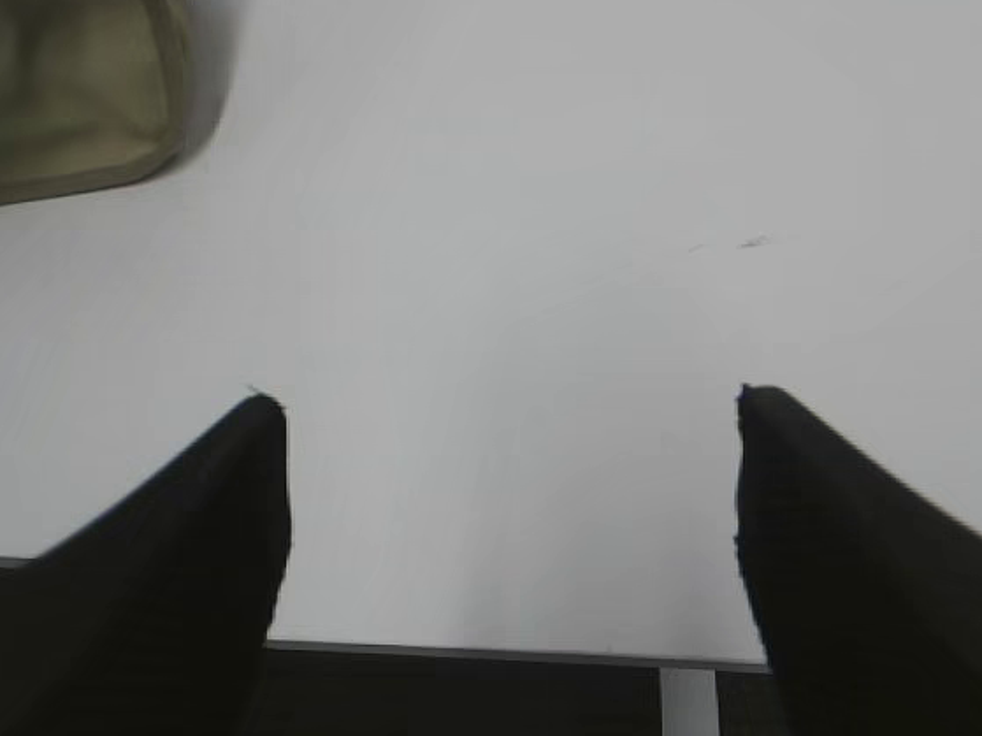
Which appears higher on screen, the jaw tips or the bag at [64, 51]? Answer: the bag at [64, 51]
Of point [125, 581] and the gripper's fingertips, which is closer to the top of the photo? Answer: the gripper's fingertips
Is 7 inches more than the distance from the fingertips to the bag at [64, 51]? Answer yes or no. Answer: no
